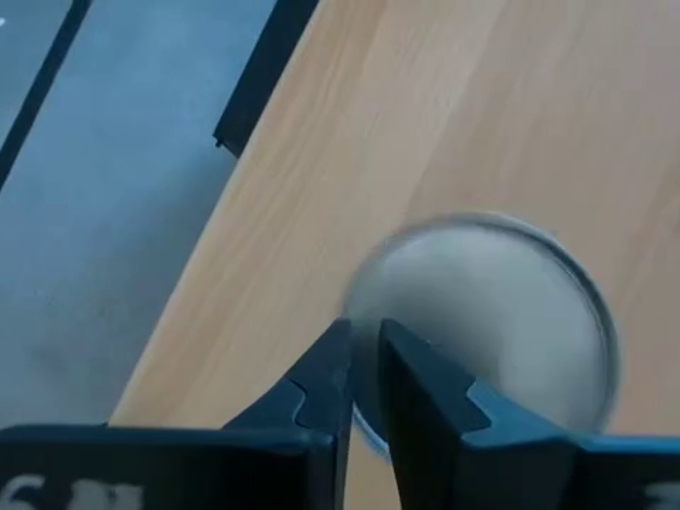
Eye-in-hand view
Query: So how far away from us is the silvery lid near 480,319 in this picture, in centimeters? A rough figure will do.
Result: 11 centimeters
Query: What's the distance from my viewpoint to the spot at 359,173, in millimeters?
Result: 225 millimeters
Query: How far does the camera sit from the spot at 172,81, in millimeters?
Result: 1398 millimeters
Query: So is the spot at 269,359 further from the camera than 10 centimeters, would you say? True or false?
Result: true
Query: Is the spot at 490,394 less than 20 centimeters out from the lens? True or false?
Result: true
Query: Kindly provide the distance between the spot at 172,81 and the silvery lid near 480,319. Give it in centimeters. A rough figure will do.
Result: 151 centimeters
